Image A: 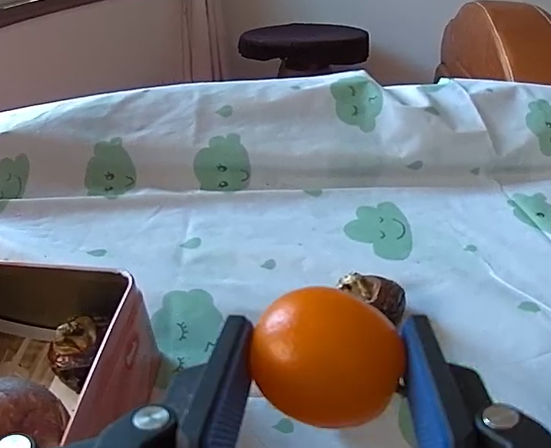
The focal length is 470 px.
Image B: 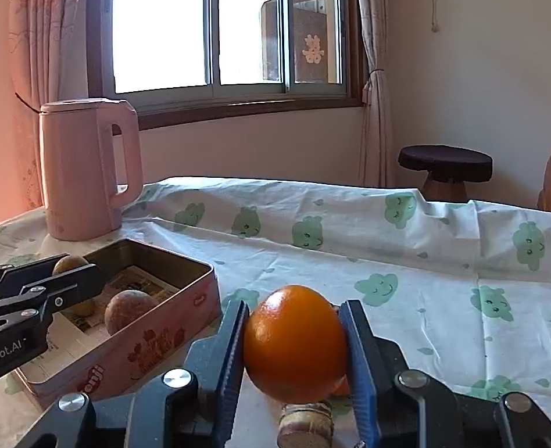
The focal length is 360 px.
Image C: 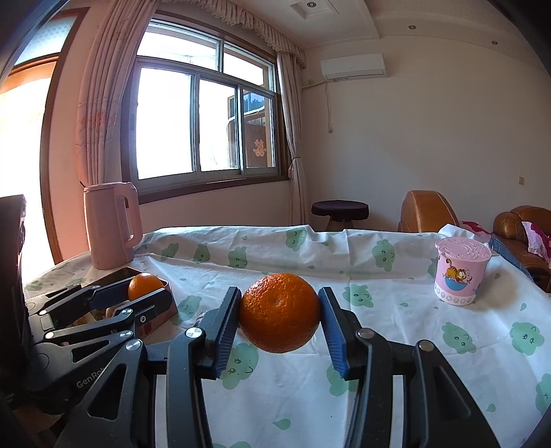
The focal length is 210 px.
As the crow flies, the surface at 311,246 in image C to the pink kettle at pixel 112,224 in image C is 19.0 inches.
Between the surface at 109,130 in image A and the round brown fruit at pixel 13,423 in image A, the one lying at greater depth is the surface at 109,130 in image A.
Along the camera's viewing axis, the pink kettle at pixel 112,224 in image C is 16.2 inches out.
